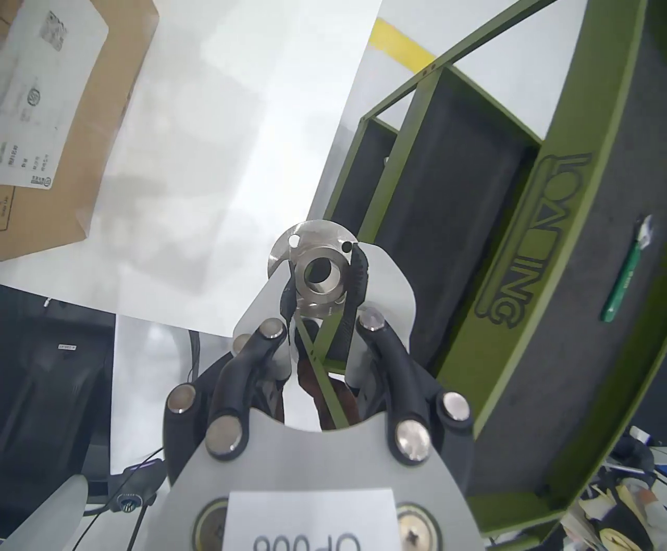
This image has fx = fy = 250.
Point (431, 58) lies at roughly 87.4 cm from the camera.
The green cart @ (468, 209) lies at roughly 58.0 cm from the camera.
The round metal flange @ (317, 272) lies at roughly 13.6 cm from the camera.
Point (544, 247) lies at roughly 19.9 cm from the camera.
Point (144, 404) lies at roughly 58.3 cm from the camera.
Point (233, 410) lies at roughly 6.3 cm from the camera.
